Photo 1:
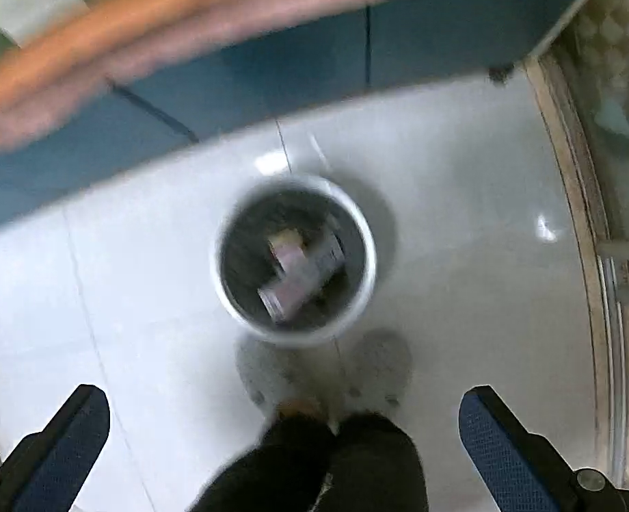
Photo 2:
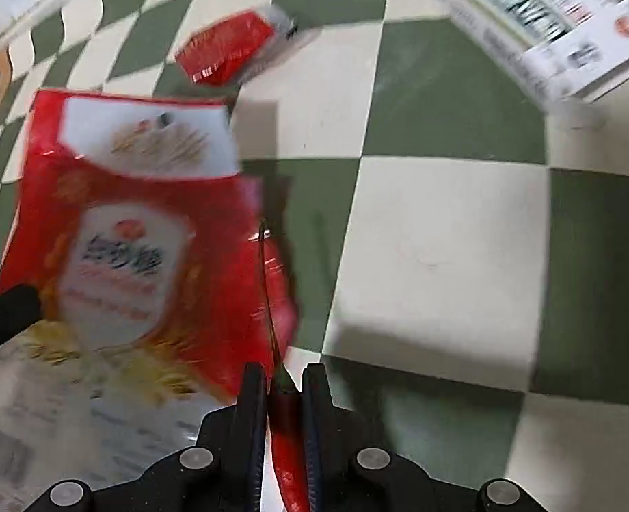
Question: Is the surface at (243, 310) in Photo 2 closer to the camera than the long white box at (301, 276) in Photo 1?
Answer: Yes.

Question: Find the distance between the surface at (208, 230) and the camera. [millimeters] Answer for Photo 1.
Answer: 919

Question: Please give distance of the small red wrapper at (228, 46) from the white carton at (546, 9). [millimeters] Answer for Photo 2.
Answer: 159

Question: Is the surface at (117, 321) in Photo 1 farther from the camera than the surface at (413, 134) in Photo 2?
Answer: Yes.

